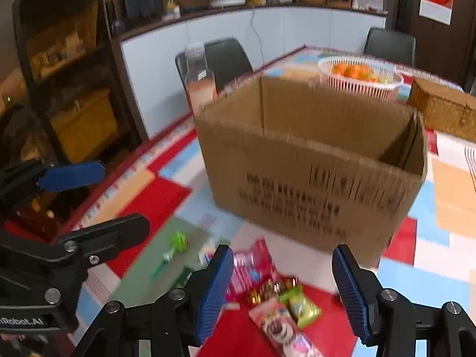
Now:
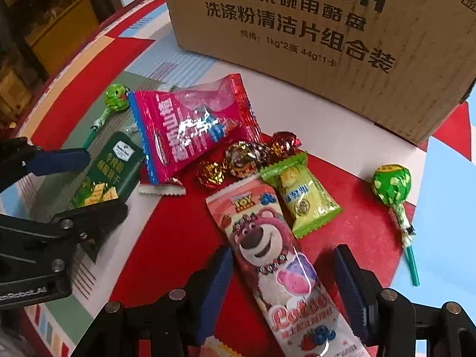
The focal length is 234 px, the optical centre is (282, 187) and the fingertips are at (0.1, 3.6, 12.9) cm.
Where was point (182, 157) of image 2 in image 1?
[239, 291]
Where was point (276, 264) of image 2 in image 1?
[291, 340]
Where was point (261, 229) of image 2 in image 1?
[281, 325]
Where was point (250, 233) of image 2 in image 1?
[276, 327]
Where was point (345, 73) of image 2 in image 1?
[323, 238]
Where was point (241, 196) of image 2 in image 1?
[268, 310]
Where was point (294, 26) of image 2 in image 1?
[293, 215]
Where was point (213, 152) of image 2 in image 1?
[255, 288]
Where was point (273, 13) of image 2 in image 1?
[281, 207]
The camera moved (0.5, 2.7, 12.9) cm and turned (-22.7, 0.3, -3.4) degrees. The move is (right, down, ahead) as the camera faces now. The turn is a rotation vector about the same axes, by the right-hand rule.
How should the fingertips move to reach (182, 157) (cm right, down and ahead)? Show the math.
Match in image 1: (239, 291)
Lens distortion: significant, but it mostly cancels in the depth
With the camera's turn undone = (239, 291) rotated by (22.7, -0.3, 3.4) degrees = (238, 190)
Disparity in x = 238 - 182 = 56 px
Pixels from centre = 238 - 282 = -44 px
Depth = (focal length · move right - pixels from centre · move ahead) / disparity = (234 · 0.5 - (-44) · 12.9) / 56 = (117 - (-567.6)) / 56 = 684.6 / 56 = 12.2 cm
Right of the camera ≈ -5.7 cm
Down from the camera ≈ -1.7 cm
From the fingertips = (right, down, depth) - fingertips = (-5.7, -1.7, 12.2) - (0.1, 3.6, 12.9) = (-5.8, -5.3, -0.7) cm
Between the fingers? no
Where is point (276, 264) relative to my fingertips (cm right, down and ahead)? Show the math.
Match in image 1: (291, 340)
Lens distortion: too large to triangulate
Depth ≈ 11.0 cm
Right of the camera ≈ -0.3 cm
Down from the camera ≈ 3.8 cm
From the fingertips = (right, down, depth) - fingertips = (-0.3, 3.8, 11.0) - (0.1, 3.6, 12.9) = (-0.4, 0.2, -1.9) cm
Between the fingers? yes
